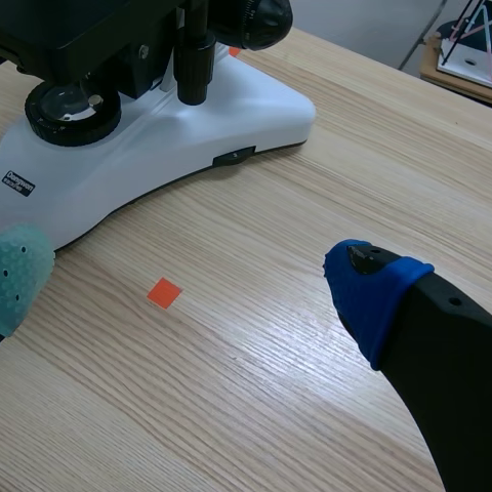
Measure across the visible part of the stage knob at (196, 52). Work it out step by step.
True size ≈ 2.6 cm
Edges: (173, 50), (213, 54)
Size in the image = √((213 - 173)² + (54 - 50)²) = 40 px
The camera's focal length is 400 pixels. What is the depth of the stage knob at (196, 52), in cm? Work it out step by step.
Depth = focal length · true size / size in the image = 400 · 2.6 / 40 = 26.0 cm
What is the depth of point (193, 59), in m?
0.256
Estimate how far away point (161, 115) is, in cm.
30.8
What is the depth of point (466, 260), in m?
0.343
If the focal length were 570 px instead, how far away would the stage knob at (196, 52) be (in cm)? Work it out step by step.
Depth = focal length · true size / size in the image = 570 · 2.6 / 40 = 37.0 cm
